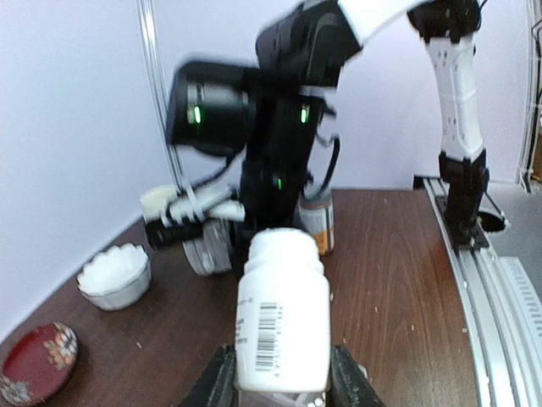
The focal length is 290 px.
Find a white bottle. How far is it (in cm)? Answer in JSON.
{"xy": [283, 332], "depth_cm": 7.8}
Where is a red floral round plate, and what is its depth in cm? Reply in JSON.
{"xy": [49, 365], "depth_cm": 27.5}
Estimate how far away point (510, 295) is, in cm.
30.0
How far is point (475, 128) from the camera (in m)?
0.354
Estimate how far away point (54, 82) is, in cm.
44.5
